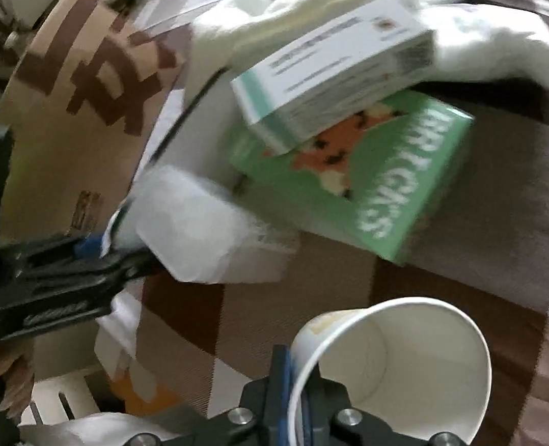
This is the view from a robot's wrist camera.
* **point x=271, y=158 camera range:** 6.7 inches
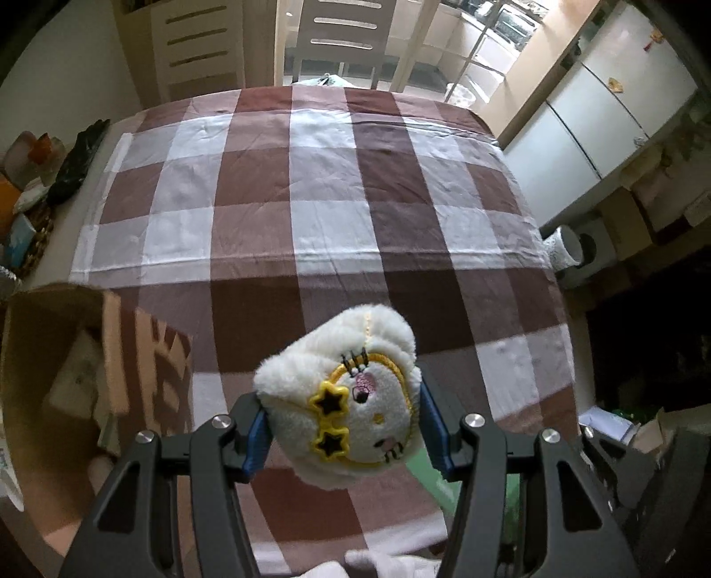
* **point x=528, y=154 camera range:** 46.5 inches
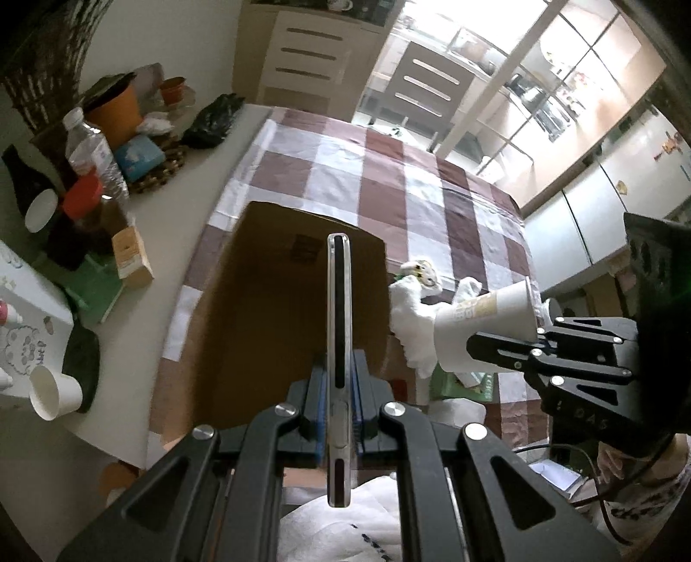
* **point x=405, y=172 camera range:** 22.7 inches
